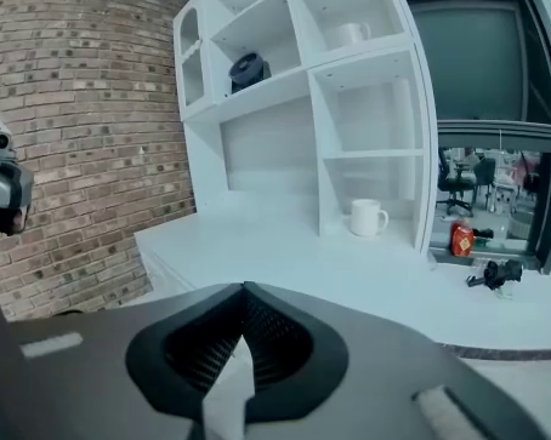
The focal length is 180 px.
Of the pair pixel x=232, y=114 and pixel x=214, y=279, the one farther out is pixel x=232, y=114.
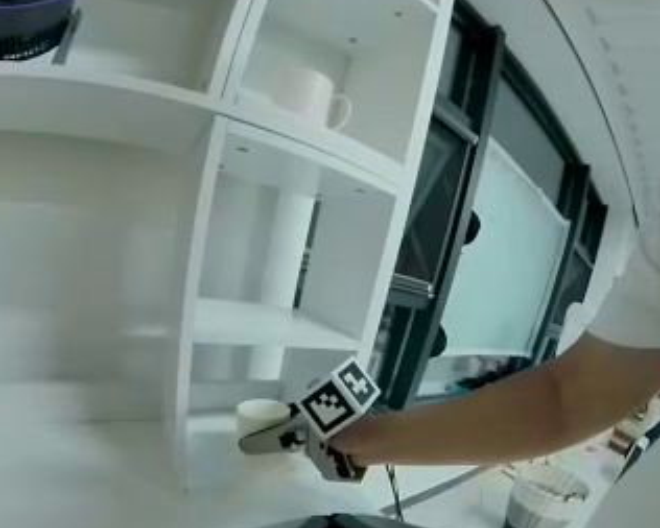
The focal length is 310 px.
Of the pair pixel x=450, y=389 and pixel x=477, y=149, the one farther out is pixel x=450, y=389.
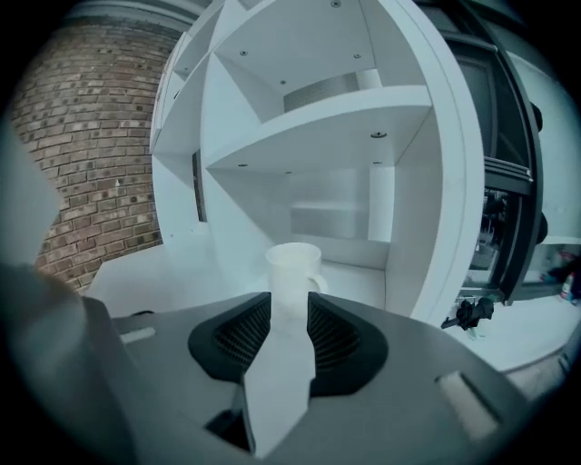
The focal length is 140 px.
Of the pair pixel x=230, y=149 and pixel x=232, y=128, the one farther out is pixel x=232, y=128.
